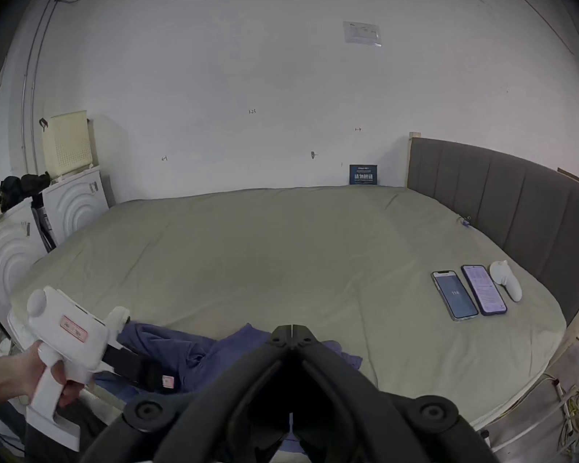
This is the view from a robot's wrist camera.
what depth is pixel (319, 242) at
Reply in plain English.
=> The photo places pixel (319, 242) at a depth of 58.0 cm.
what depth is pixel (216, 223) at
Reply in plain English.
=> The photo places pixel (216, 223) at a depth of 74.9 cm.
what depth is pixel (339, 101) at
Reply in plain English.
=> The photo places pixel (339, 101) at a depth of 99.4 cm.
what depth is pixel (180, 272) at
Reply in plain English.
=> The photo places pixel (180, 272) at a depth of 47.7 cm.
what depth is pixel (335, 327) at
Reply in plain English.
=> The photo places pixel (335, 327) at a depth of 32.5 cm.
